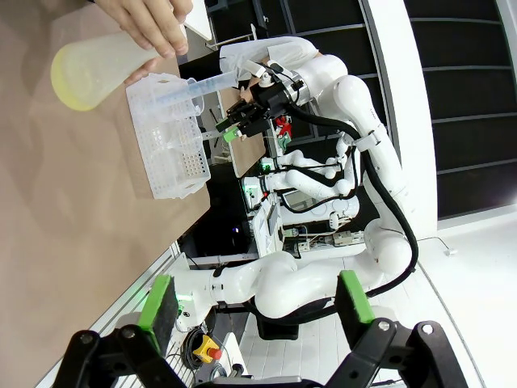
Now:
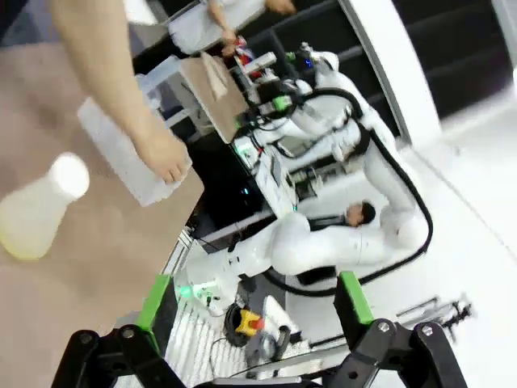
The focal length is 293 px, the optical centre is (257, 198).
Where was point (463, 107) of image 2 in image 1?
[464, 212]
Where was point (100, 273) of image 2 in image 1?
[98, 241]
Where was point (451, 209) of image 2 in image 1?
[427, 305]
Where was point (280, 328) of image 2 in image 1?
[233, 366]
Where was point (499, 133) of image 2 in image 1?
[492, 244]
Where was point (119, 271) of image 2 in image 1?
[115, 246]
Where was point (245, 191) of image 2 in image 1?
[236, 230]
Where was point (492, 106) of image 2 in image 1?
[493, 216]
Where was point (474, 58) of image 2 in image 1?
[489, 167]
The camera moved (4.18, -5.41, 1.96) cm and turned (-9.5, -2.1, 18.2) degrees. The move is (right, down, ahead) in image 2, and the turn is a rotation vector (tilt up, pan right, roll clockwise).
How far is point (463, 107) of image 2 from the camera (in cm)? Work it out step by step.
In image 1: (464, 212)
Lens distortion: too large to triangulate
Depth ≈ 394.1 cm
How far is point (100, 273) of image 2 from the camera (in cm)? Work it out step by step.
In image 1: (98, 241)
Lens distortion: too large to triangulate
Depth ≈ 45.3 cm
